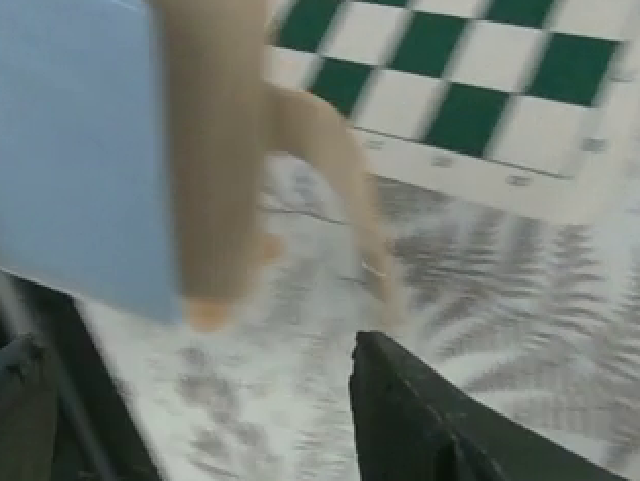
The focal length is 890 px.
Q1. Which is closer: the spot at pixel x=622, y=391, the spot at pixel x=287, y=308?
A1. The spot at pixel x=622, y=391.

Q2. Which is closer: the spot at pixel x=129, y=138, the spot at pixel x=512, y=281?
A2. The spot at pixel x=129, y=138.

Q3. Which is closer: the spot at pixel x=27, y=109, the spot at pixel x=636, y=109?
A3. The spot at pixel x=27, y=109.

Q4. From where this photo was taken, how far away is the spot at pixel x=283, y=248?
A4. Roughly 44.4 centimetres.

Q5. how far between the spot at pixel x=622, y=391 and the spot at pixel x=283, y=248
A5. Roughly 16.8 centimetres.

